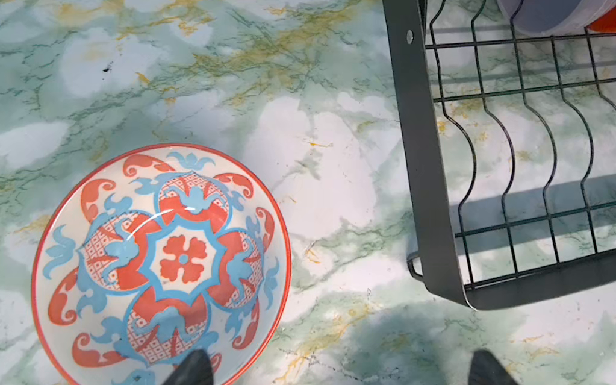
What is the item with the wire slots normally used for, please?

Holding and drying dishes

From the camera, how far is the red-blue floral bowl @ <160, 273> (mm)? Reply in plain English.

From where the picture was taken, the red-blue floral bowl @ <160, 273> is about 261mm away.

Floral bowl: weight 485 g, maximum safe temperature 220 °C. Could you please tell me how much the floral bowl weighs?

The floral bowl weighs 485 g.

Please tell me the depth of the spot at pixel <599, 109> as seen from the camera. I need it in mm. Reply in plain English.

The camera's distance to the spot at pixel <599, 109> comes out to 333mm.

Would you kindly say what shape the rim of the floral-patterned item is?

Round

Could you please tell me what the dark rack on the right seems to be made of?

Metal, with wire bars

